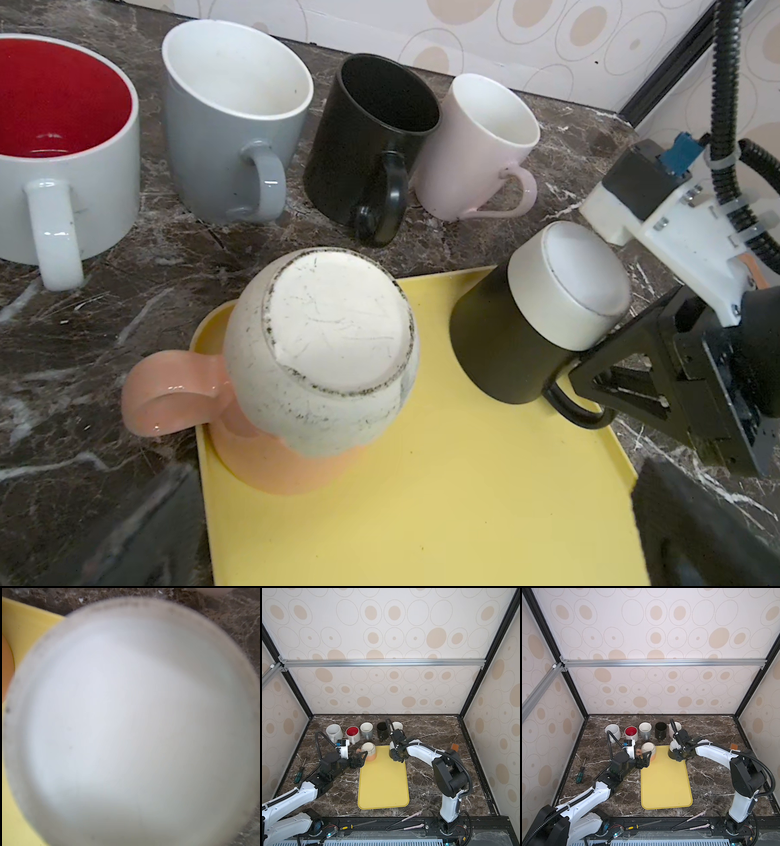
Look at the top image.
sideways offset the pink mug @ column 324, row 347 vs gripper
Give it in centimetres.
left by 4cm
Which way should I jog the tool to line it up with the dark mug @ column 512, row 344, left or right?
right
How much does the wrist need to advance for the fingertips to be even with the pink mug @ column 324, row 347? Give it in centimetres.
9cm
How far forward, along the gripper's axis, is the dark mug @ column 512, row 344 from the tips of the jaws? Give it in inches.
6in
